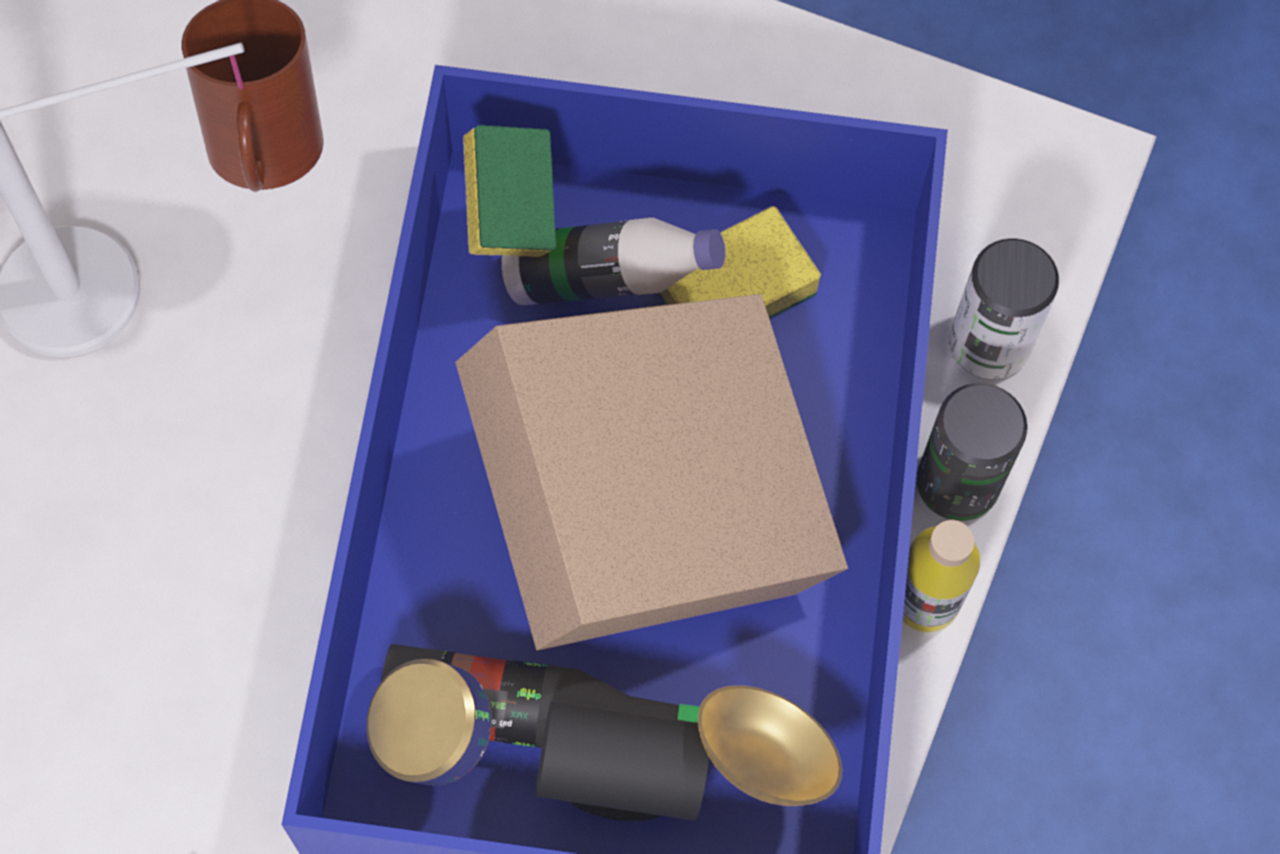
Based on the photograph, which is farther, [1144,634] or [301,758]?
[1144,634]

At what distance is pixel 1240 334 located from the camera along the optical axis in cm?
242.7

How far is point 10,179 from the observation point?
1542 millimetres

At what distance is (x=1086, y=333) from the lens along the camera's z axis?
242.4 cm

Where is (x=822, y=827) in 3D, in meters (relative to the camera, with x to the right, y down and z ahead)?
(0.132, 0.291, 1.576)

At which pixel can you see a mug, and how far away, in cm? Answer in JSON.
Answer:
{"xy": [258, 114], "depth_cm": 153.0}

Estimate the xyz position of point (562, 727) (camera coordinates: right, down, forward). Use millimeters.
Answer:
(-53, 206, 1488)

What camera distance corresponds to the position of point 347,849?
4.921ft

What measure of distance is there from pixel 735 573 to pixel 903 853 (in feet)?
2.499

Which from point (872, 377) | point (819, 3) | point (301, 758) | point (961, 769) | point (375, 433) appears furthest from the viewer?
point (819, 3)

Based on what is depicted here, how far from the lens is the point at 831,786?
148.7cm

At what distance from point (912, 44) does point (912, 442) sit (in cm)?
110.9

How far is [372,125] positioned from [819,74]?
1.236ft

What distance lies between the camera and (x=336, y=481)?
1677 mm

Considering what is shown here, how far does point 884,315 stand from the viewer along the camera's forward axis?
5.698 ft

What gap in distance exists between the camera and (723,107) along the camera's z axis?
167.3 centimetres

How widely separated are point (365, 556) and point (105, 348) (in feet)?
0.952

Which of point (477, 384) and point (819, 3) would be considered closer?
point (477, 384)
